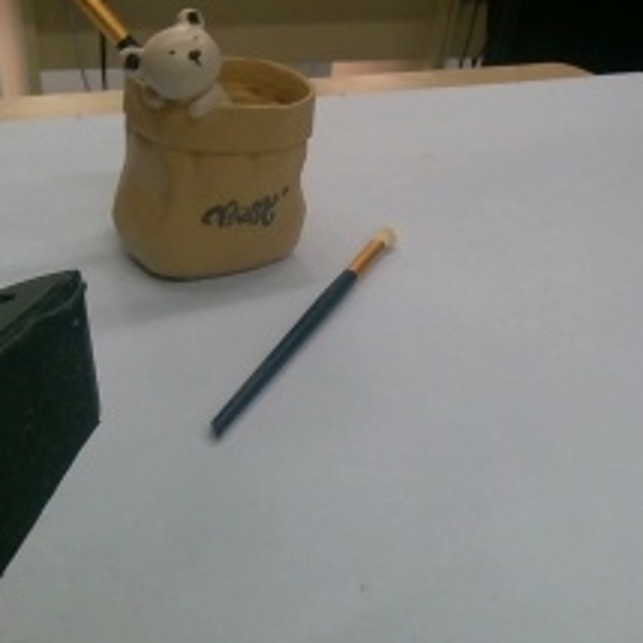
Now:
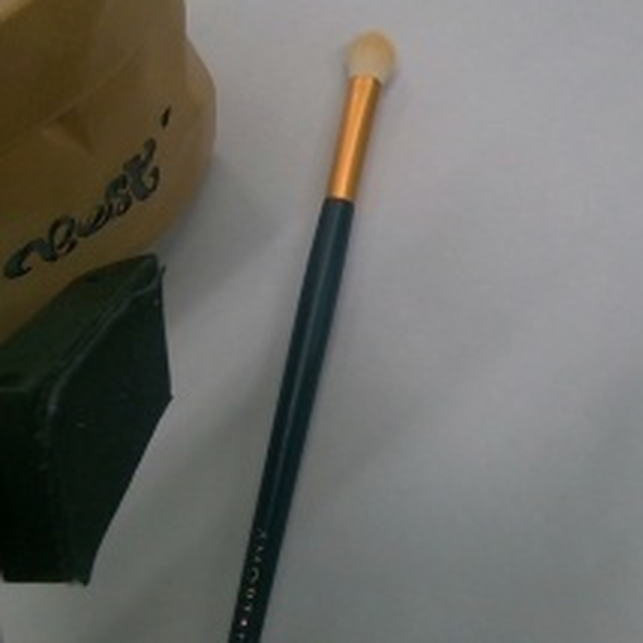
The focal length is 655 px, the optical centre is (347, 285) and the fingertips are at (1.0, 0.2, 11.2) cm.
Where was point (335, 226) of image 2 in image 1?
[343, 281]
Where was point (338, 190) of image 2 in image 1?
[352, 267]
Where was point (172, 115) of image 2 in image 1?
[287, 193]
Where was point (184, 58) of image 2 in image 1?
[299, 178]
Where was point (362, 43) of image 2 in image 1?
[380, 229]
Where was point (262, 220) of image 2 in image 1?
[309, 278]
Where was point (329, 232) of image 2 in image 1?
[341, 279]
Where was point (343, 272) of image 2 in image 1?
[339, 302]
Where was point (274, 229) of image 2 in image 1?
[313, 282]
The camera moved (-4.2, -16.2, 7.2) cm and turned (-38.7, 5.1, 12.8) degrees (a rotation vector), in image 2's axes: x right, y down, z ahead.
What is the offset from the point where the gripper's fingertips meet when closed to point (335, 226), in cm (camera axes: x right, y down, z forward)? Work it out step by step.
In image 1: (343, 281)
Lens distortion: small
With the camera's turn undone = (343, 281) rotated by (38.7, -5.1, -12.8) degrees = (211, -234)
Parallax in y = -234 - 226 = -460 px
Pixels from centre = -234 - 285 = -519 px
Depth = (focal length × move down - pixels from centre × move ahead) / parallax = (655 × (-16.2) - (-519) × 7.2) / (-460) = (-10611 - (-3736.8)) / (-460) = -6874.2 / (-460) = 14.9 cm
Right of the camera = (x - centre x) × depth / focal length = (335 - 347) × 14.9 / 655 = -0.3 cm
Down from the camera = (y - centre y) × depth / focal length = (226 - 285) × 14.9 / 655 = -1.3 cm
Offset = (right, down, depth) - fingertips = (-0.3, -1.3, 14.9) - (1.0, 0.2, 11.2) = (-1.3, -1.5, 3.7) cm
Between the fingers? no
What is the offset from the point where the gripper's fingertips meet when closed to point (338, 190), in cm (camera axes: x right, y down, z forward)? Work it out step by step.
In image 1: (352, 267)
Lens distortion: small
With the camera's turn undone = (352, 267) rotated by (38.7, -5.1, -12.8) degrees = (217, -259)
Parallax in y = -259 - 190 = -449 px
Pixels from centre = -259 - 285 = -544 px
Depth = (focal length × move down - pixels from centre × move ahead) / parallax = (655 × (-16.2) - (-544) × 7.2) / (-449) = (-10611 - (-3916.8)) / (-449) = -6694.2 / (-449) = 14.9 cm
Right of the camera = (x - centre x) × depth / focal length = (338 - 347) × 14.9 / 655 = -0.2 cm
Down from the camera = (y - centre y) × depth / focal length = (190 - 285) × 14.9 / 655 = -2.2 cm
Offset = (right, down, depth) - fingertips = (-0.2, -2.2, 14.9) - (1.0, 0.2, 11.2) = (-1.2, -2.4, 3.7) cm
Between the fingers? no
